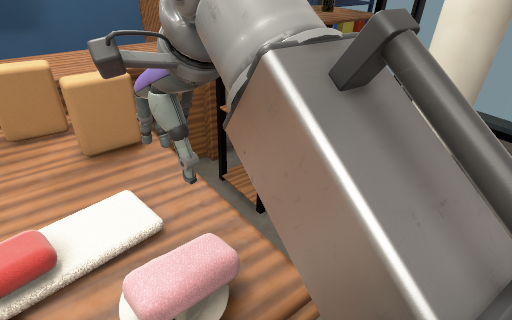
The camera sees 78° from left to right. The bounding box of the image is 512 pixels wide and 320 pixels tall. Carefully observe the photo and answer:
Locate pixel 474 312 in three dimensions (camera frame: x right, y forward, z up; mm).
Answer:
(85, 122, -59)

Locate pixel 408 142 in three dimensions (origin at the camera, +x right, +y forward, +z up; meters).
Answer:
(0.075, 0.154, 0.009)

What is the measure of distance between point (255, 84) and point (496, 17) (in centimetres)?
212.2

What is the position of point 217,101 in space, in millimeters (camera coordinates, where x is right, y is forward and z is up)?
(-228, 1866, 347)

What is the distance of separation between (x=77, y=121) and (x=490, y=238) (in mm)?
914

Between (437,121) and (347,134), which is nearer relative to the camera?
(437,121)

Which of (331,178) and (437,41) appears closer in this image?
(331,178)

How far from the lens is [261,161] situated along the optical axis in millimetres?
179

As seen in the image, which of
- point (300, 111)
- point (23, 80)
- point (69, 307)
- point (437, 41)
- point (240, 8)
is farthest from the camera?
point (437, 41)

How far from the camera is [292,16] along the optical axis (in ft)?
0.560

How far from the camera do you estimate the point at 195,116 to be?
2177 millimetres

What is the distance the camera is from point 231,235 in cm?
67.1

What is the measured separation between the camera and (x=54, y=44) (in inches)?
105.08

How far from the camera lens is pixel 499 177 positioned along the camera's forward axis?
0.109 m

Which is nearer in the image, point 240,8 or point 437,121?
point 437,121

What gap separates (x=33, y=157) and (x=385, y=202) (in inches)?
40.48

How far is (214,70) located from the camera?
28.2 centimetres

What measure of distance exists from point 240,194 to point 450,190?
1919 millimetres

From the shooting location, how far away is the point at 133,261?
60.7 centimetres

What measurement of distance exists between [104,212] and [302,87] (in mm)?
649

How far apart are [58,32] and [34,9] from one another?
0.715ft

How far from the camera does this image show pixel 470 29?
174.2 cm

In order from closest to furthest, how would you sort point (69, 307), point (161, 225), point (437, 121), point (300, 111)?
point (437, 121), point (300, 111), point (69, 307), point (161, 225)
